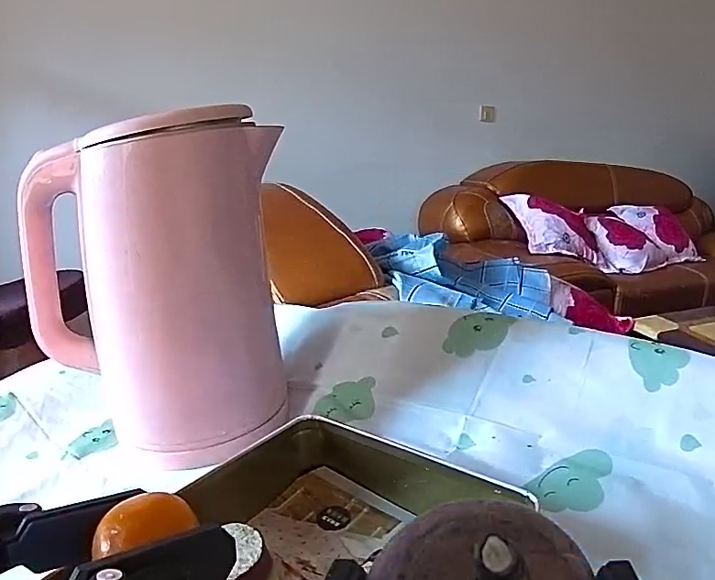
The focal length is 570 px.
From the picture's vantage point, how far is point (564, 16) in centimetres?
286.5

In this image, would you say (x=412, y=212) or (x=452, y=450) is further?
(x=412, y=212)

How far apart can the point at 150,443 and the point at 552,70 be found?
3.14 meters

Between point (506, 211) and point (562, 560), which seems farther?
point (506, 211)

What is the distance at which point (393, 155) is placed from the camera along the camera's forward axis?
2.71m

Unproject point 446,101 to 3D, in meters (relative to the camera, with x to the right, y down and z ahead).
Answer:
(0.406, -0.975, 2.742)

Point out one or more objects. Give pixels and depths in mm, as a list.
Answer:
- tin [344,439]: 307 mm

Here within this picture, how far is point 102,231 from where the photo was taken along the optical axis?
0.34 m

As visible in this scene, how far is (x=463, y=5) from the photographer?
264.0 centimetres

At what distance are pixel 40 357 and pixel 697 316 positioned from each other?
222.6 centimetres

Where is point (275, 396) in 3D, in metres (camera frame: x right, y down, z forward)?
(-0.060, 0.074, 0.398)

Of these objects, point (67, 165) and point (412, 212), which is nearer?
point (67, 165)

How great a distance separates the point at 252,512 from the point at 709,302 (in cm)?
277.7

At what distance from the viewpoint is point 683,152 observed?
11.229 ft

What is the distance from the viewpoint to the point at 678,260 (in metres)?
2.61

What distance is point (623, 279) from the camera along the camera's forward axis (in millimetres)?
2237

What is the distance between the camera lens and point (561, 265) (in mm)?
2094

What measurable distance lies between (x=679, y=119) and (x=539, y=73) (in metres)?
1.27
